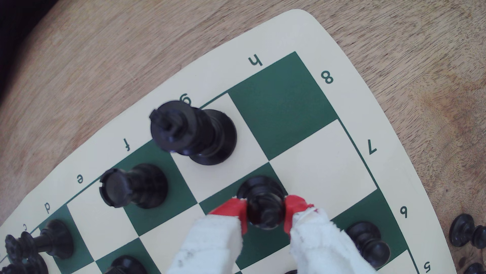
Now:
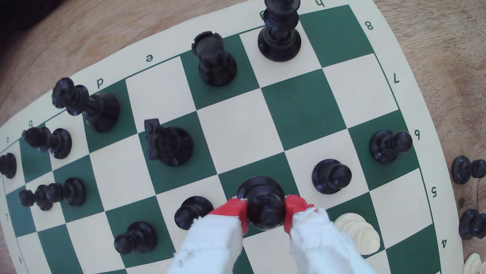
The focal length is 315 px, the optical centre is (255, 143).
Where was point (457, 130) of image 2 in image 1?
[456, 185]
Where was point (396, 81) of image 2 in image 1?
[371, 150]
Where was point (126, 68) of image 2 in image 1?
[63, 192]
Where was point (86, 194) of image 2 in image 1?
out of view
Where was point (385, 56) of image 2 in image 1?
[354, 119]
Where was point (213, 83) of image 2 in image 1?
[146, 206]
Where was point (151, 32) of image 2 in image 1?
[74, 144]
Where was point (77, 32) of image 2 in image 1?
[16, 147]
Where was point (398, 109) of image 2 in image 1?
[377, 188]
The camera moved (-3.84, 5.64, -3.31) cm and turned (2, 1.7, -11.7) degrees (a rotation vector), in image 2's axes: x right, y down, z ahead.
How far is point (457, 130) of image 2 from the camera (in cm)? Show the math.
Match in image 1: (456, 185)
Lens distortion: too large to triangulate
Depth ≈ 16.6 cm
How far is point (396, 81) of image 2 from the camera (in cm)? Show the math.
Match in image 1: (371, 150)
Lens distortion: too large to triangulate
Depth ≈ 17.0 cm
